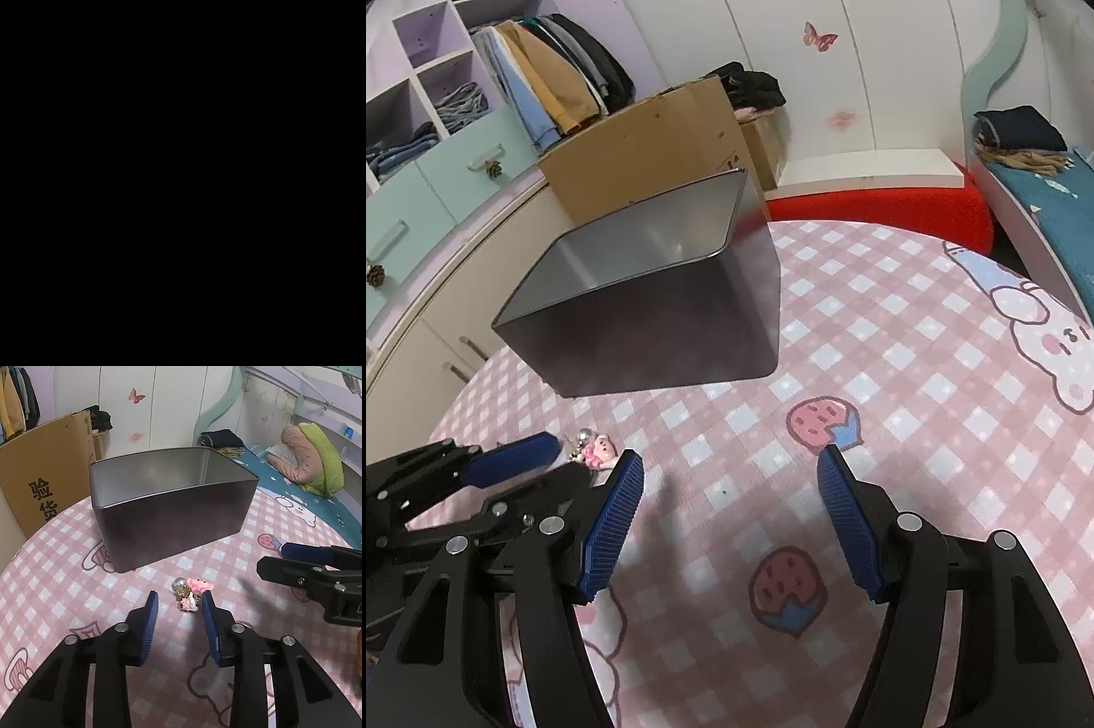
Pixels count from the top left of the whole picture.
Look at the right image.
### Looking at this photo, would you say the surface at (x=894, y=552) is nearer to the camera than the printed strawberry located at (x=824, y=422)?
yes

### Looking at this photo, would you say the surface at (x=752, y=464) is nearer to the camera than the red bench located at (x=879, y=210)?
yes

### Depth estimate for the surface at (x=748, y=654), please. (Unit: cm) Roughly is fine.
9 cm

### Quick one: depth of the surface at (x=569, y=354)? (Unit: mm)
165 mm

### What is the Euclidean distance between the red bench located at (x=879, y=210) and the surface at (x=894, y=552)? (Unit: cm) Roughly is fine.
114 cm

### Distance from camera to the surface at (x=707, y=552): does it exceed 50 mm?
yes

